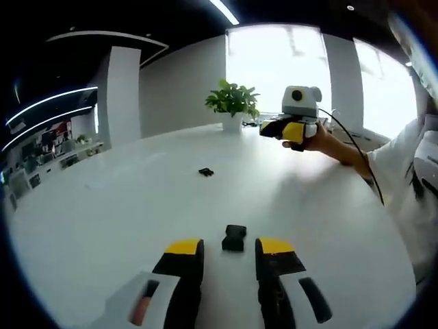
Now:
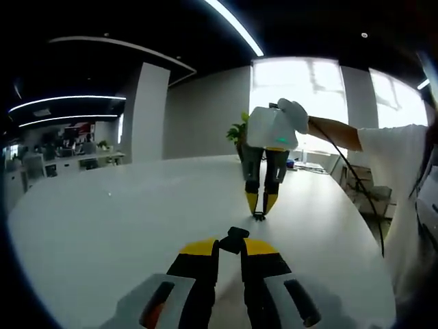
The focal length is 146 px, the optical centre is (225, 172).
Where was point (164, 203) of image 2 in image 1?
[147, 183]
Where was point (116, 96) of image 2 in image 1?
[88, 87]
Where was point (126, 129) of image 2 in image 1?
[102, 117]
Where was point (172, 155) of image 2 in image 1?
[151, 133]
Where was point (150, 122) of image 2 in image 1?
[126, 104]
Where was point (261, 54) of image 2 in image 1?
[237, 23]
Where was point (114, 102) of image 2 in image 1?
[86, 94]
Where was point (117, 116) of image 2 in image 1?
[91, 107]
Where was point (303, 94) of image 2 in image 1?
[282, 60]
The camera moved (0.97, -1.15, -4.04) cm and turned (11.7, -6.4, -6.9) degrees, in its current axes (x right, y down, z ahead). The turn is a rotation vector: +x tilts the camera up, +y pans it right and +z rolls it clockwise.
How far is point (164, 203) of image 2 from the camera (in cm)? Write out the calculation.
Match in image 1: (147, 183)
Lens distortion: too large to triangulate
Depth ≈ 31.3 cm
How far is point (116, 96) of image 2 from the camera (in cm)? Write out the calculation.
Match in image 1: (88, 87)
Lens distortion: too large to triangulate
Depth ≈ 322.5 cm
